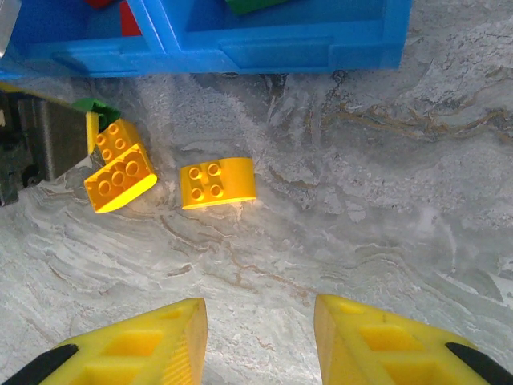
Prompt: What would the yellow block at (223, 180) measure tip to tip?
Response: about 0.058m

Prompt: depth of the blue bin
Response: about 0.191m

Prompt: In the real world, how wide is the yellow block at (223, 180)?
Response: about 0.032m

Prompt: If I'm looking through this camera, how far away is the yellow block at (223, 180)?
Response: about 0.234m

